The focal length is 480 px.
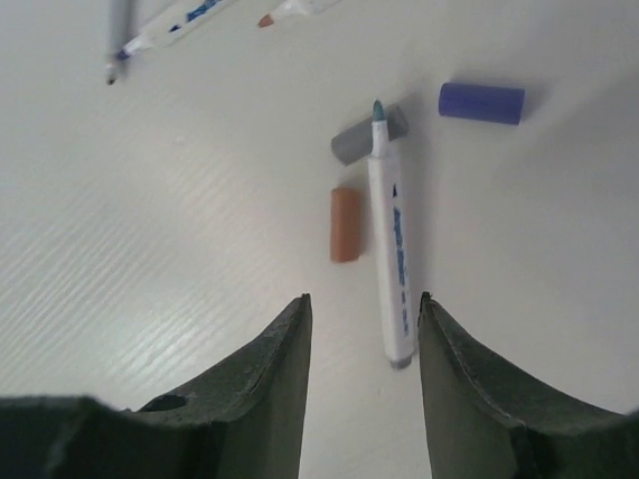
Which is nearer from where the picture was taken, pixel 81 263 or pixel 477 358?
pixel 477 358

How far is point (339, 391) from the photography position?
0.231 m

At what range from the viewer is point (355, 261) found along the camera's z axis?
0.210 m

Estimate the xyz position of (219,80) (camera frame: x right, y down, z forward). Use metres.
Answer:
(-0.042, -0.069, 0.215)

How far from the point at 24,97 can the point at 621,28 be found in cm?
26.8

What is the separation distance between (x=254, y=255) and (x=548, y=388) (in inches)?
6.63

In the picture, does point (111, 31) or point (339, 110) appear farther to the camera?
point (111, 31)

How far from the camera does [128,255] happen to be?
256 mm

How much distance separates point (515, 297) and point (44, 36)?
246 millimetres

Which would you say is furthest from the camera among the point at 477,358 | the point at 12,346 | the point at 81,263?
the point at 12,346

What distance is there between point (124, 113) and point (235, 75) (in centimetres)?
6.1

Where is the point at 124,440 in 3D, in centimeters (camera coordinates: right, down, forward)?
(-1.6, 1.6, 4.1)

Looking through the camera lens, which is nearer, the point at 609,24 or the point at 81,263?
the point at 609,24

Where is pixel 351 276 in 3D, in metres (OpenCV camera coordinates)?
(0.015, 0.017, 0.214)

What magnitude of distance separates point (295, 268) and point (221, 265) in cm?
3.9

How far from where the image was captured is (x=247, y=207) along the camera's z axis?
0.737ft

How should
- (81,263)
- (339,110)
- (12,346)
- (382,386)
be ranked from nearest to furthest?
(339,110)
(382,386)
(81,263)
(12,346)

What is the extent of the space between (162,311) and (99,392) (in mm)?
75

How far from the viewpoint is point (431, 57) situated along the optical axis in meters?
0.181

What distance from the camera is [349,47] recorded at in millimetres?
191

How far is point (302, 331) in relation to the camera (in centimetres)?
12.3

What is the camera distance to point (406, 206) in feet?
0.648

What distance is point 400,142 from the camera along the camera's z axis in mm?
193
